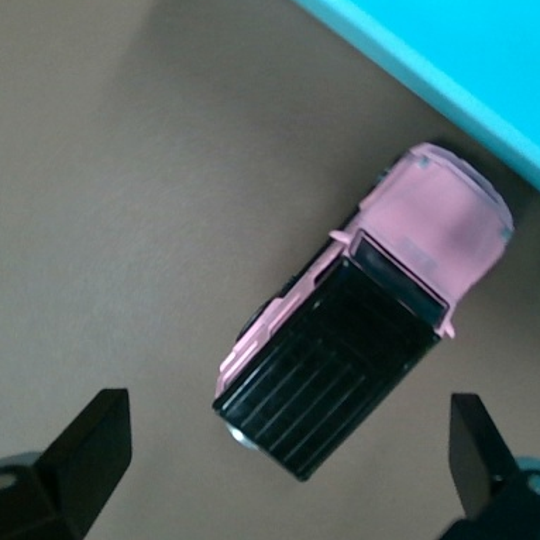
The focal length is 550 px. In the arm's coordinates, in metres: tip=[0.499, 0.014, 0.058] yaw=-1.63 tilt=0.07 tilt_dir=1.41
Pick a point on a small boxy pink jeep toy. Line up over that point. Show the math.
Small boxy pink jeep toy: pixel (363, 322)
Where the gripper would land: (300, 382)
Gap right in the image ~ 0.021 m
Gap up in the image ~ 0.020 m
Image right, in the arm's axes = (cos(yaw), sin(yaw)) = (cos(-1.63), sin(-1.63)) = (-0.059, -0.998)
Image up, in the arm's axes = (-sin(yaw), cos(yaw)) = (0.998, -0.059)
Move = gap right * image right + gap up * image up = 0.021 * (-0.059, -0.998) + 0.020 * (0.998, -0.059) = (0.019, -0.022) m
Target = tip + move = (0.499, 0.014) + (0.019, -0.022) = (0.518, -0.008) m
Distance to move = sqrt(0.019**2 + (-0.022)**2) = 0.029 m
Lined up already (within 0.02 m)? 0.029 >= 0.02, so no
